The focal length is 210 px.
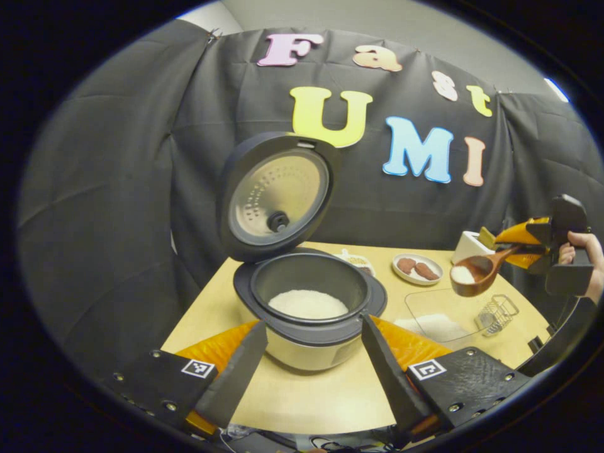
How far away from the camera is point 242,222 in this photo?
12.79 inches

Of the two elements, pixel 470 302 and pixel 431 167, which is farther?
pixel 431 167

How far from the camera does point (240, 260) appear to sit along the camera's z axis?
0.354 metres

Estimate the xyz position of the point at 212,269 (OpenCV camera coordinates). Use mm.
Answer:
(-452, 241, 920)

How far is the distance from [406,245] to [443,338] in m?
0.636

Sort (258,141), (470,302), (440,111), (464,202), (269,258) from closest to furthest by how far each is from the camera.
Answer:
1. (258,141)
2. (269,258)
3. (470,302)
4. (440,111)
5. (464,202)

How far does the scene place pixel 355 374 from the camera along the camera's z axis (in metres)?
0.275

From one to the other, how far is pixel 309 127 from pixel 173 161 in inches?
24.27

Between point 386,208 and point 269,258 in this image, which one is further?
point 386,208

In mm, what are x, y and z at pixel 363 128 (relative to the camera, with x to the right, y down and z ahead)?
(247, -467, 718)

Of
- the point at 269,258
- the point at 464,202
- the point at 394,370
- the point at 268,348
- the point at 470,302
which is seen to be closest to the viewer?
the point at 394,370

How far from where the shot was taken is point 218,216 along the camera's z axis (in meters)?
0.277

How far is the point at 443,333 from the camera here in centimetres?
34.5

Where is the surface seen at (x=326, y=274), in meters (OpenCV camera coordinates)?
(0.052, 0.119, 0.424)

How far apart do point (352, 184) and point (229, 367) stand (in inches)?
32.26

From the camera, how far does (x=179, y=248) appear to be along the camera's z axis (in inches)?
34.19

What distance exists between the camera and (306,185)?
376mm

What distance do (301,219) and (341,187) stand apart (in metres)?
0.447

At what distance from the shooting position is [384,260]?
0.754 metres

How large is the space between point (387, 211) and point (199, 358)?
899 millimetres

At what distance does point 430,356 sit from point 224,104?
98.6cm

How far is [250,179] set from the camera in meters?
0.281

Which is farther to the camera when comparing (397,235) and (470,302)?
(397,235)
